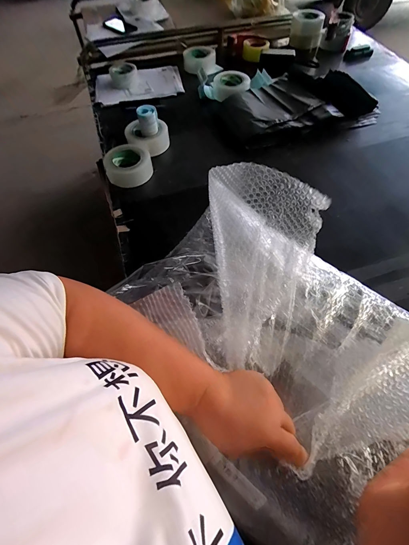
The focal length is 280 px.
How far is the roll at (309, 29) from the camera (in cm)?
105.8
